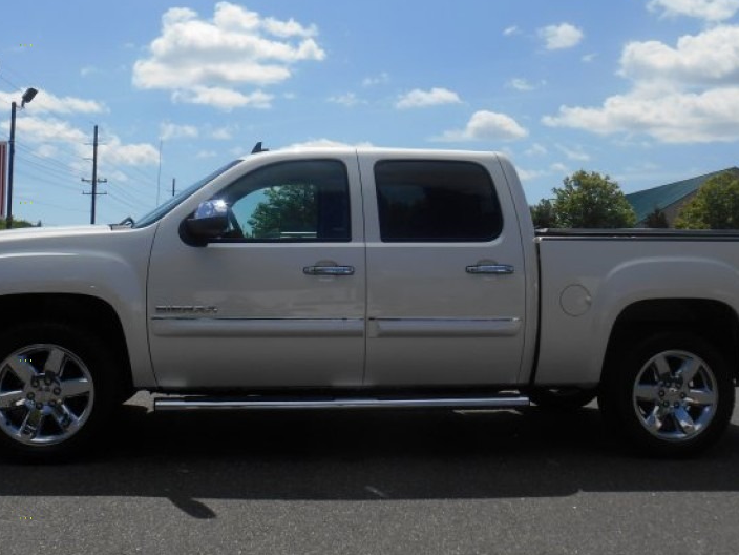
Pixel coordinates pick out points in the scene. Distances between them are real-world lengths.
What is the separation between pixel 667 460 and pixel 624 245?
142 centimetres

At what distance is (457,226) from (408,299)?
0.60 meters

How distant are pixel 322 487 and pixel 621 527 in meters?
1.64

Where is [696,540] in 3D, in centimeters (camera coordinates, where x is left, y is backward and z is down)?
(-155, -441, 124)

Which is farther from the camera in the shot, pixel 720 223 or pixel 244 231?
pixel 720 223

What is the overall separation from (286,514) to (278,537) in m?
0.37

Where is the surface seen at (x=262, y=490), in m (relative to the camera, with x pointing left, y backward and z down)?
(0.60, -5.13, 1.19)

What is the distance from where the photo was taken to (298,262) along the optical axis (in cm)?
556

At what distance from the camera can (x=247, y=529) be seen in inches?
175

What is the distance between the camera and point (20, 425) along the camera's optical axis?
18.1 ft

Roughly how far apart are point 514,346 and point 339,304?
1.14 metres

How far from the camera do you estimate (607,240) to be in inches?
231

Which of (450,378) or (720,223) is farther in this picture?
(720,223)

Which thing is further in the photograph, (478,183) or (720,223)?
(720,223)

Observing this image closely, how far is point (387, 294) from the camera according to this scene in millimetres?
5593

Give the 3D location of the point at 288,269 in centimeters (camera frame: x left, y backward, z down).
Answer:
(50, -554, -5)

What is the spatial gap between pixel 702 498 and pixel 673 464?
0.79 metres

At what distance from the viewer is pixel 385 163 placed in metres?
5.90

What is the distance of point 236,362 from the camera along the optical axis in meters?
5.54

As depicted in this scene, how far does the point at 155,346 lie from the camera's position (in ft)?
17.9

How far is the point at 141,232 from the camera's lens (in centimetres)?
555
